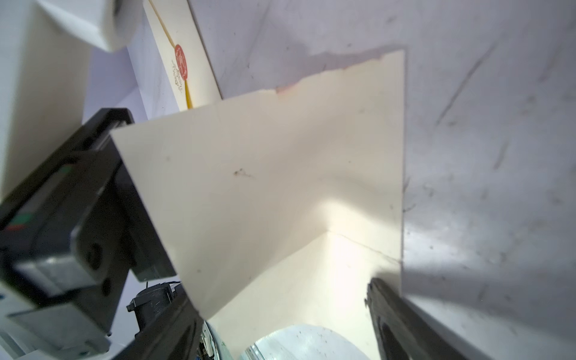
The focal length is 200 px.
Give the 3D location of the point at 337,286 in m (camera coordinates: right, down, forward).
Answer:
(0.031, 0.061, 0.119)

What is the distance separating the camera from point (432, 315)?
0.079m

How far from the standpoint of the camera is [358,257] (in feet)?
0.328

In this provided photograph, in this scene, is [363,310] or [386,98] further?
[363,310]

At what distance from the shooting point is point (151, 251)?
9.6 cm

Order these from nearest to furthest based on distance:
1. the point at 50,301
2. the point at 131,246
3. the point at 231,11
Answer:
the point at 50,301, the point at 131,246, the point at 231,11

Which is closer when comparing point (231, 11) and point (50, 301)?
point (50, 301)

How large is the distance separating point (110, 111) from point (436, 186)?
0.534 feet

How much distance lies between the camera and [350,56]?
0.246 feet

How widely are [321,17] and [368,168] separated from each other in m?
0.059

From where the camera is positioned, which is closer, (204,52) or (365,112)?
(365,112)

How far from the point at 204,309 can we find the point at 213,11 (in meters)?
0.167

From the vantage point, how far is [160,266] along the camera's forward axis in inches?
4.04

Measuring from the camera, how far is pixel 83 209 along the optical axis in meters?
0.062

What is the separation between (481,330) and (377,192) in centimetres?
5.3

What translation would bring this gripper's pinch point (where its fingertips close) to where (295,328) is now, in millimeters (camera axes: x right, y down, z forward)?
(10, 74, 82)

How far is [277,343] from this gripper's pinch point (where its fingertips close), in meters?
0.176

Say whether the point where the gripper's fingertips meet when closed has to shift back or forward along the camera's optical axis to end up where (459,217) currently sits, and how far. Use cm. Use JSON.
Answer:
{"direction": "back", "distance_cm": 3.1}

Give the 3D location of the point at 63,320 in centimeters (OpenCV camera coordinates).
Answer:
(-7.0, 4.3, 6.3)

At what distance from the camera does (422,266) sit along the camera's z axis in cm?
7.7

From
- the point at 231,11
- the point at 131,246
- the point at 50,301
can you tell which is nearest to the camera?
the point at 50,301

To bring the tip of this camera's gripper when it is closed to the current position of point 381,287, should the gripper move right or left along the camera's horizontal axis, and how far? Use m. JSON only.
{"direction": "right", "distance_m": 0.040}

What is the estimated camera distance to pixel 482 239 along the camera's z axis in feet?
0.200

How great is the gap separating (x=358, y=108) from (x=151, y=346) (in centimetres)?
10.1

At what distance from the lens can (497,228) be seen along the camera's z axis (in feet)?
0.189

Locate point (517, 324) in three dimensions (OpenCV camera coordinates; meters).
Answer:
(0.070, 0.041, 0.060)

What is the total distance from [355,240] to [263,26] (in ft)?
0.367
